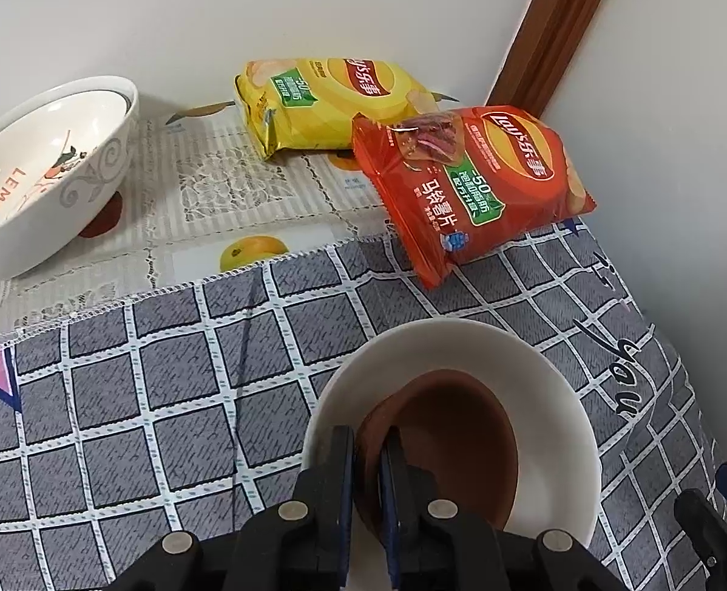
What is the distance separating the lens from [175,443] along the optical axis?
0.15 metres

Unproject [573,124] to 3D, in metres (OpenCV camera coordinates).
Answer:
(0.270, -0.234, 0.398)

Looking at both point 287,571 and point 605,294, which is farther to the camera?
point 605,294

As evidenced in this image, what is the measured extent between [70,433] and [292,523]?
150 millimetres

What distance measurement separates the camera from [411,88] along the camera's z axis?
297 mm

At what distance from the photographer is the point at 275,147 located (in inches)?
9.85

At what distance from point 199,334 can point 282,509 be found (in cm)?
12.8

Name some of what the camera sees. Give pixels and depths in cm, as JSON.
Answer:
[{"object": "white bowl", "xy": [564, 407], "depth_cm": 14.0}, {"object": "brown dish", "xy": [455, 443], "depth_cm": 12.2}]

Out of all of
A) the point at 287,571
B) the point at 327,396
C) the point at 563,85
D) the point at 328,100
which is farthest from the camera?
the point at 563,85

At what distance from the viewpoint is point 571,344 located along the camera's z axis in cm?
22.2

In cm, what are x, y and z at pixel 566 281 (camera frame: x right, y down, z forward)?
(15.8, -1.5, 26.2)

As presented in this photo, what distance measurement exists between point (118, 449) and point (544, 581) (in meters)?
0.18

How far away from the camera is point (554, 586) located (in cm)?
4.4

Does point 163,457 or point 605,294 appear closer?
point 163,457

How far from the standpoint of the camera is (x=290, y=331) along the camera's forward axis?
189 millimetres

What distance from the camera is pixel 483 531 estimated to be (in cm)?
6.2

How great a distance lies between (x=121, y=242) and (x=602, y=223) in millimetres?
507

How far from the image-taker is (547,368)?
0.14 meters
